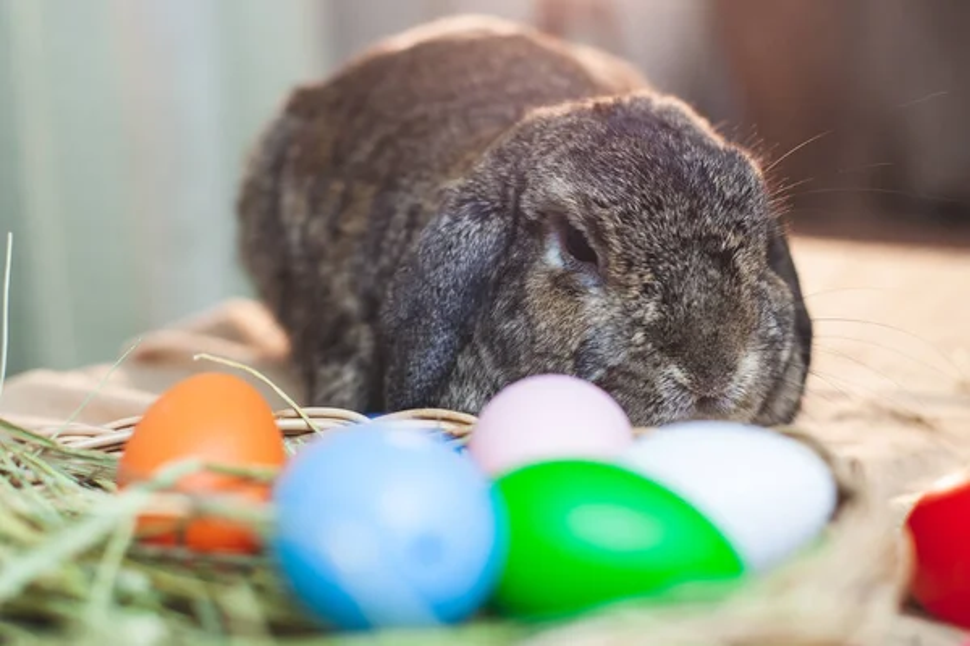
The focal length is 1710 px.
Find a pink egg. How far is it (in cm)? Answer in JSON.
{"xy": [548, 423], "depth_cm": 47.1}
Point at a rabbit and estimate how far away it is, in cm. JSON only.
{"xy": [518, 234], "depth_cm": 58.5}
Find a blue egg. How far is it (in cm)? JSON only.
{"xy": [387, 530], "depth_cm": 38.8}
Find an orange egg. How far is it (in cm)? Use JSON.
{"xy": [210, 440], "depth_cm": 45.5}
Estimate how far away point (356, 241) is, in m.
0.726
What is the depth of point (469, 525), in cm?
39.7
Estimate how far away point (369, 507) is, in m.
0.390
